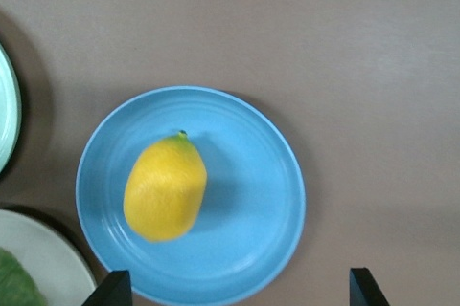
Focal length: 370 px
1. If the green wrinkled lettuce were pushed straight away from the lemon, which way would it move from the camera's view, left or right?
(1) right
(2) left
(2) left
2. Starting from the centre of the picture, which direction leads toward the green wrinkled lettuce, left or right?
(1) left
(2) right
(1) left
3. Treated as a south-up map, would the lemon lie to the south of the green wrinkled lettuce?
(1) no
(2) yes
(2) yes
